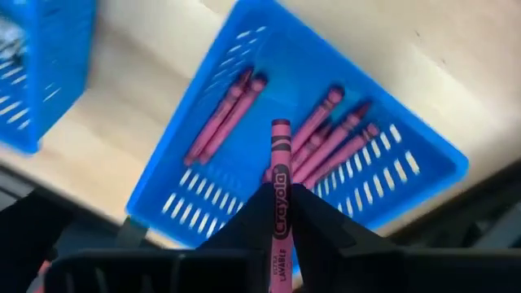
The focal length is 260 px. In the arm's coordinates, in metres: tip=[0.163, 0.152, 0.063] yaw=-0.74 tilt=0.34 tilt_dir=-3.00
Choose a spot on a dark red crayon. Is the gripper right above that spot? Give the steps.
Dark red crayon: at (281, 268)
Spot straight below the gripper: (300, 113)
Gap right in the image ≈ 0.004 m
Gap up in the image ≈ -0.009 m
Image right, in the arm's axes = (cos(yaw), sin(yaw)) = (cos(-0.74), sin(-0.74)) = (0.738, -0.674)
Image up, in the arm's axes = (-sin(yaw), cos(yaw)) = (0.674, 0.738)
Move = gap right × image right + gap up × image up = 0.004 × (0.738, -0.674) + (-0.009) × (0.674, 0.738) = (-0.003, -0.009) m
Target = tip + move = (0.163, 0.152) + (-0.003, -0.009) = (0.160, 0.143) m
Length of the move = √((-0.003)² + (-0.009)²) = 0.009 m
Lined up (within 0.02 m)? 0.009 < 0.02, so yes
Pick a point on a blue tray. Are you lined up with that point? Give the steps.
Blue tray: at (185, 202)
Spot straight below the gripper: (300, 113)
Gap right in the image ≈ -0.073 m
Gap up in the image ≈ -0.063 m
Image right, in the arm's axes = (cos(yaw), sin(yaw)) = (cos(-0.74), sin(-0.74)) = (0.738, -0.674)
Image up, in the arm's axes = (-sin(yaw), cos(yaw)) = (0.674, 0.738)
Move = gap right × image right + gap up × image up = -0.073 × (0.738, -0.674) + (-0.063) × (0.674, 0.738) = (-0.096, 0.003) m
Target = tip + move = (0.163, 0.152) + (-0.096, 0.003) = (0.067, 0.155) m
Length of the move = √((-0.096)² + 0.003²) = 0.096 m
Lined up (within 0.02 m)? 0.096 ≥ 0.02, so no
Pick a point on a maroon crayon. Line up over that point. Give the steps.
Maroon crayon: at (359, 141)
Spot straight below the gripper: (300, 113)
Gap right in the image ≈ 0.038 m
Gap up in the image ≈ -0.011 m
Image right, in the arm's axes = (cos(yaw), sin(yaw)) = (cos(-0.74), sin(-0.74)) = (0.738, -0.674)
Image up, in the arm's axes = (-sin(yaw), cos(yaw)) = (0.674, 0.738)
Move = gap right × image right + gap up × image up = 0.038 × (0.738, -0.674) + (-0.011) × (0.674, 0.738) = (0.021, -0.034) m
Target = tip + move = (0.163, 0.152) + (0.021, -0.034) = (0.184, 0.118) m
Length of the move = √(0.021² + (-0.034)²) = 0.040 m
Lined up before moving (within 0.02 m)? 0.040 ≥ 0.02, so no
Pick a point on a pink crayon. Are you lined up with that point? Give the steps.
Pink crayon: at (236, 90)
Spot straight below the gripper: (300, 113)
Gap right in the image ≈ -0.038 m
Gap up in the image ≈ 0.015 m
Image right, in the arm's axes = (cos(yaw), sin(yaw)) = (cos(-0.74), sin(-0.74)) = (0.738, -0.674)
Image up, in the arm's axes = (-sin(yaw), cos(yaw)) = (0.674, 0.738)
Move = gap right × image right + gap up × image up = -0.038 × (0.738, -0.674) + 0.015 × (0.674, 0.738) = (-0.018, 0.037) m
Target = tip + move = (0.163, 0.152) + (-0.018, 0.037) = (0.145, 0.189) m
Length of the move = √((-0.018)² + 0.037²) = 0.041 m
Lined up (within 0.02 m)? 0.041 ≥ 0.02, so no
